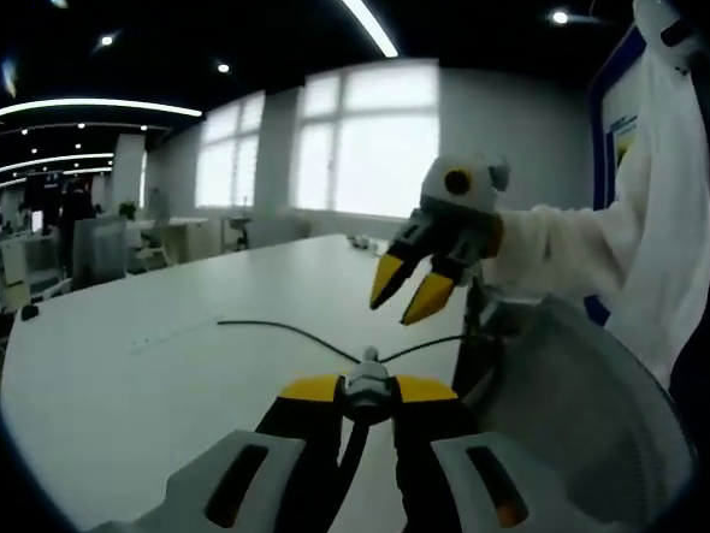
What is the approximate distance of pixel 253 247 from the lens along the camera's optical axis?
150.8 cm

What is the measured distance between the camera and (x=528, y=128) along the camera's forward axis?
1669mm

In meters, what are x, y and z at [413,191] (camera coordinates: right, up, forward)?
(0.553, 0.711, 2.315)

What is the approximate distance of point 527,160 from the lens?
175.7cm

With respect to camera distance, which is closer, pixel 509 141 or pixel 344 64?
pixel 509 141

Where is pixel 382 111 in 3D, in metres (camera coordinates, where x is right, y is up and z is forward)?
(0.262, 1.575, 2.237)

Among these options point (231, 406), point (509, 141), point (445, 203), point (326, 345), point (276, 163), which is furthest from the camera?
point (276, 163)

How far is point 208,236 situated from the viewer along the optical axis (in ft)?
9.688

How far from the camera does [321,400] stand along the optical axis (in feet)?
0.279

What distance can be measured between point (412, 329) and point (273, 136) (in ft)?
9.900

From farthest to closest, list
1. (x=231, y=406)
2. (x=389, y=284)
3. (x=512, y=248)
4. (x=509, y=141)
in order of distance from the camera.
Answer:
1. (x=509, y=141)
2. (x=231, y=406)
3. (x=512, y=248)
4. (x=389, y=284)

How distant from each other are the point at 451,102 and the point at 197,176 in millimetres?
3850

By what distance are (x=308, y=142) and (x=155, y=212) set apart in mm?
3901

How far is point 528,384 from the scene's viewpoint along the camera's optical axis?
8.38 inches

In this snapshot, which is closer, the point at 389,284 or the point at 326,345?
the point at 389,284

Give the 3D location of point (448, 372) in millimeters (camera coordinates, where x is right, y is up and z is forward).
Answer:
(180, -208, 444)

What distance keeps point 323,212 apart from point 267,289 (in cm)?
203.8

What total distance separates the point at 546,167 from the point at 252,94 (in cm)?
369.5

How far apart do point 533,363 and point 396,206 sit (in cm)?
230.7

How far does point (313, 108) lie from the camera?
2.512 m

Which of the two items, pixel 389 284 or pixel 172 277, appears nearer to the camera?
pixel 389 284

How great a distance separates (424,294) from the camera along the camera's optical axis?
0.187 metres

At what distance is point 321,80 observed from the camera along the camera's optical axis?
2.386 meters
